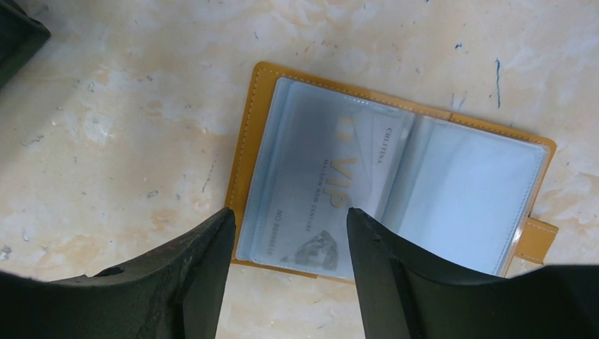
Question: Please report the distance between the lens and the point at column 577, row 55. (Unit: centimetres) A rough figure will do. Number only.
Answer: 16

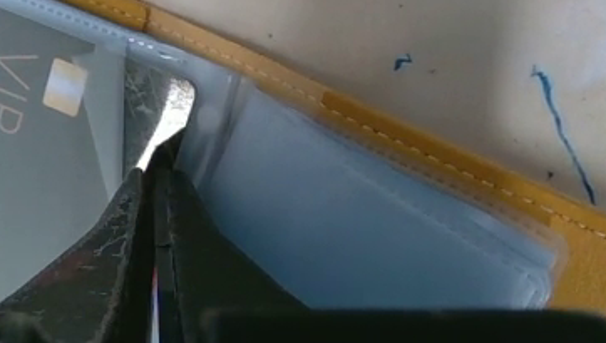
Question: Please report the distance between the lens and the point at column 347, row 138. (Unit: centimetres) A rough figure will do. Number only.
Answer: 14

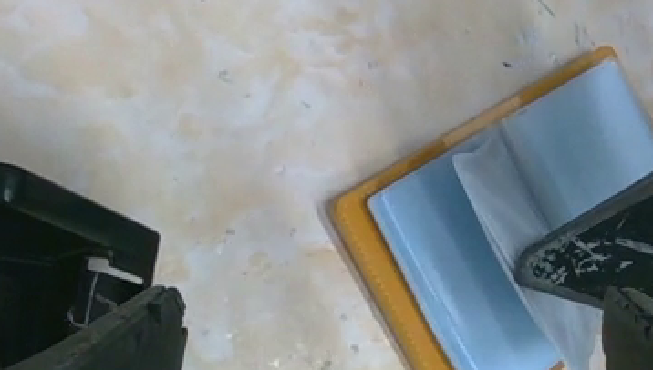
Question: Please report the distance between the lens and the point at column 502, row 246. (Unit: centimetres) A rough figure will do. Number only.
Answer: 29

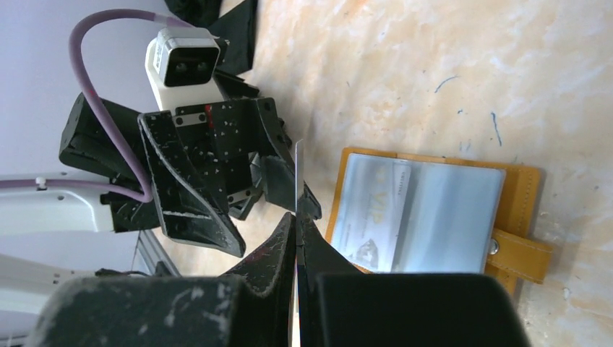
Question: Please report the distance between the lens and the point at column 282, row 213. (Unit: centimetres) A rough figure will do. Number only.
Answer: 37

